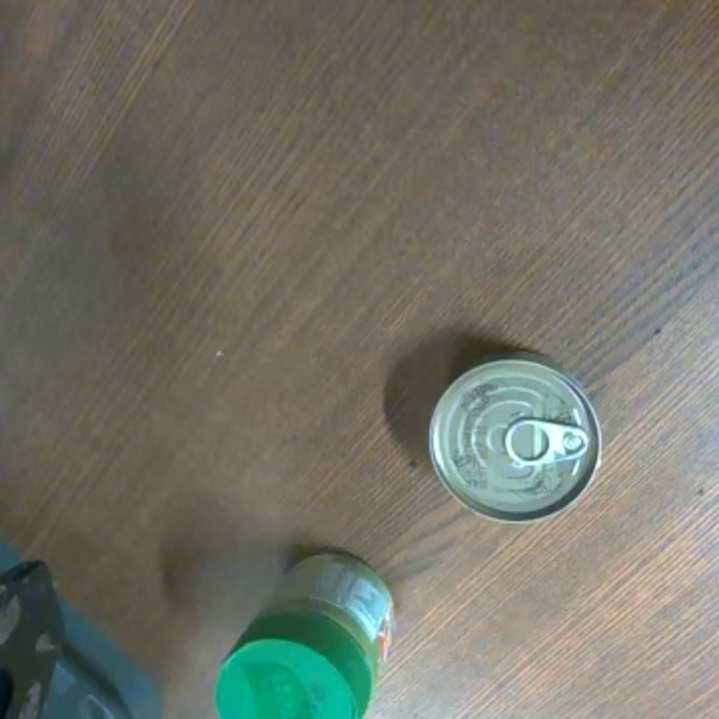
Prompt: Gripper yanks the green-lidded jar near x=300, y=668 sideways, camera view: which way does it go, right or left?
A. right
B. left
Response: A

Prompt: To measure how far the green-lidded jar is from the gripper, holding the tape's zero end at the gripper, which way would the tape run as seen from the camera, left or right?
A. right
B. left
Response: B

